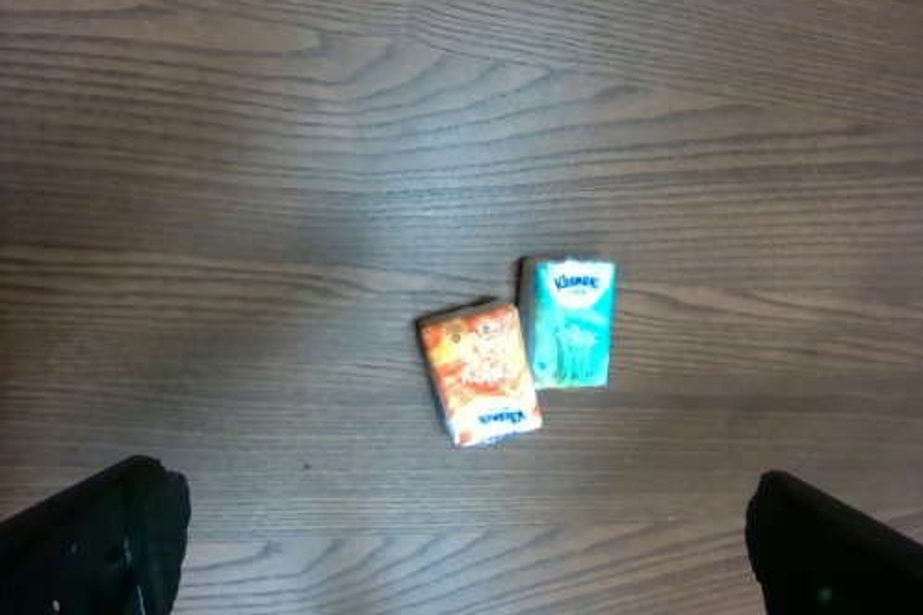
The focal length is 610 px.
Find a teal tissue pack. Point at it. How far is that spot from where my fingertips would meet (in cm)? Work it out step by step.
Where the fingertips would meet: pixel (457, 495), depth ~ 9.5 cm
Teal tissue pack: pixel (565, 287), depth ~ 33.5 cm
Ahead = object depth - fingertip depth = 33.5 - 9.5 = 24.0 cm
Right of the fingertips ~ 5.7 cm
Down from the fingertips ~ -3.1 cm
Straight-line distance = sqrt(ahead**2 + right**2 + down**2) = sqrt(24.0**2 + 5.7**2 + (-3.1)**2) = 24.9 cm
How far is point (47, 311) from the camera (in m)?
0.298
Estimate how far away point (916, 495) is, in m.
0.470
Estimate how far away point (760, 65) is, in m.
0.379
